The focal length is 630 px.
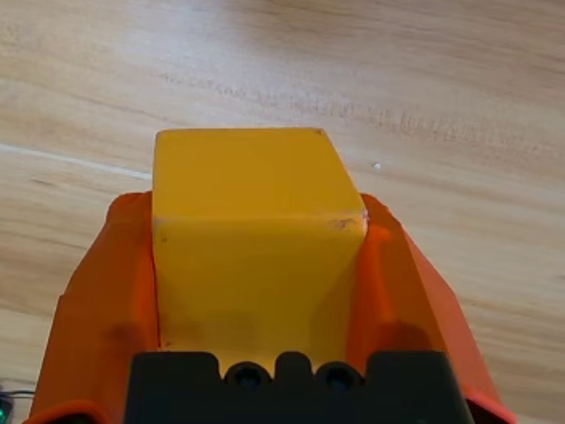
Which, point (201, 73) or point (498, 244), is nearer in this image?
point (201, 73)

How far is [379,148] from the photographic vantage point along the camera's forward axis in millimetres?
261

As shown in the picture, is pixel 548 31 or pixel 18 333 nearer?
pixel 548 31

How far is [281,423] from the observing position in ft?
0.24

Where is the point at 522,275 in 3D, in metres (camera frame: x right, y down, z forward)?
(0.105, 0.028, 0.289)

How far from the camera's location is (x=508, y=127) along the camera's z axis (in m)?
0.26

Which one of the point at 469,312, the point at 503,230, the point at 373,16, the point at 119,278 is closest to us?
the point at 119,278

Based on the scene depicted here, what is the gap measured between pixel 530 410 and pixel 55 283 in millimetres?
242

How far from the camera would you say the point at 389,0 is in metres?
0.23

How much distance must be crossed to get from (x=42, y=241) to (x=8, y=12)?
0.348 ft

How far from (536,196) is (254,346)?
0.589 feet

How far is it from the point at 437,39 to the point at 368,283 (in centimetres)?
15.0

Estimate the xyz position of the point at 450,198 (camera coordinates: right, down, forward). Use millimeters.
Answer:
(70, -6, 271)

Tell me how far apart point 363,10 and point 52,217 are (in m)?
0.16

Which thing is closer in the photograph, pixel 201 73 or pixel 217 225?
pixel 217 225

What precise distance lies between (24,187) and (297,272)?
19.1 centimetres

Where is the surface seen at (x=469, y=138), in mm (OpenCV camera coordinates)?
(74, -29, 258)

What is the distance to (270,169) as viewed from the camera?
132mm

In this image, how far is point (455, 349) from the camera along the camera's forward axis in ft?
0.33

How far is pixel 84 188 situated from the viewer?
0.27 m

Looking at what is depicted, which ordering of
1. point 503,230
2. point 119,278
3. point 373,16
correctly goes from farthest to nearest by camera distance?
point 503,230 > point 373,16 > point 119,278

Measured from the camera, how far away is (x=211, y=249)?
4.71 inches

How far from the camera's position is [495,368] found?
1.034ft
